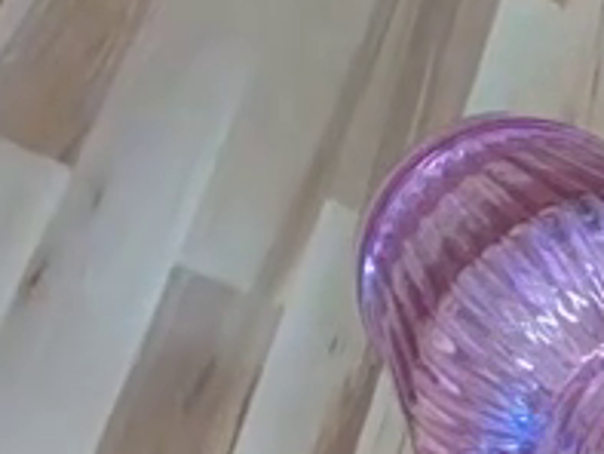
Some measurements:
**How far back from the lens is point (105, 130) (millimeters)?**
403 millimeters.

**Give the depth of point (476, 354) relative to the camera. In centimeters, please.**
12.2 centimeters.

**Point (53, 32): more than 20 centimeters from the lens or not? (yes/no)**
Yes.

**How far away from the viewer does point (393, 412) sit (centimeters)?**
40.0 centimeters.

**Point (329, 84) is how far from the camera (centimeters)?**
43.6 centimeters.

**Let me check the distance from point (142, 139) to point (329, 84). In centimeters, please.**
8.1 centimeters.

